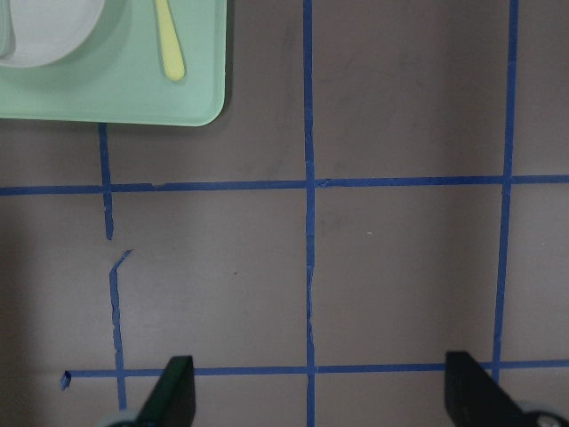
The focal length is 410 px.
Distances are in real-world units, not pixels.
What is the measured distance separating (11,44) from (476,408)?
1.852ft

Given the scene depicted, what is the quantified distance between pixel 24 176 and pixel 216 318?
0.948ft

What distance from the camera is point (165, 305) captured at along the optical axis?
1.690ft

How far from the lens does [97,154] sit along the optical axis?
492 mm

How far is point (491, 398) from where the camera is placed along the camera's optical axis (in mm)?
114

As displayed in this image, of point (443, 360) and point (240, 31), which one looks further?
point (443, 360)

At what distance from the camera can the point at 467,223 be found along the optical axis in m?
0.505

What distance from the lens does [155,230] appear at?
50.4cm

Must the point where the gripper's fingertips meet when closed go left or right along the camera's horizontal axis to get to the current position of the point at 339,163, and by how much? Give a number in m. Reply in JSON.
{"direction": "right", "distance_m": 0.052}

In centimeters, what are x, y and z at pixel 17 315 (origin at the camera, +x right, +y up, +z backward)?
(-33.7, -12.6, -51.5)

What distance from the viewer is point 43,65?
46.3 cm

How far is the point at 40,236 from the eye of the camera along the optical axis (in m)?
0.503

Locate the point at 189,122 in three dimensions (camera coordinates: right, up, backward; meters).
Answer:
(-0.112, 0.109, -0.484)

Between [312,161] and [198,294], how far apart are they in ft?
0.710

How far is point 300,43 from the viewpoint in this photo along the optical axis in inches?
18.81

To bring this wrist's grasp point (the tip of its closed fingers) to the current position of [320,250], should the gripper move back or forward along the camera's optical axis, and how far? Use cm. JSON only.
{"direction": "forward", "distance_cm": 34.8}

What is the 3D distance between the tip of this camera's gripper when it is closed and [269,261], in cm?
35.0

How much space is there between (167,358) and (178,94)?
326mm

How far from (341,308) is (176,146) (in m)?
0.283

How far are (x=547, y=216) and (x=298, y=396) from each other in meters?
0.384

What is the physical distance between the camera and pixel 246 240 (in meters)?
0.506

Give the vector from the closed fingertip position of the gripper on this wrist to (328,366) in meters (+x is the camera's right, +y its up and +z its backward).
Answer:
(0.042, -0.136, -0.366)

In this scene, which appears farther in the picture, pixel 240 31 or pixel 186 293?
pixel 186 293

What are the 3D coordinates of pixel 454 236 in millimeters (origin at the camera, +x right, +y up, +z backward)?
(208, -26, -507)
